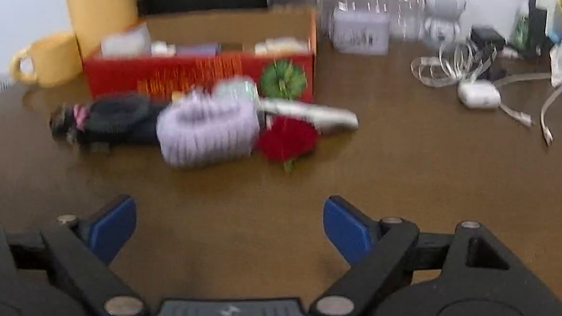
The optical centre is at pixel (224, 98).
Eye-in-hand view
With the camera at the origin and axes x right, y down, z forward, what are the coordinates of the fluffy lilac scrunchie in centimetres? -> (-2.8, 1.4, 32.6)
Locate the yellow mug in 3D relative to the camera. Output x, y, z in centimetres, where the axes are x right, y down, z forward. -> (-31.0, -10.3, 57.8)
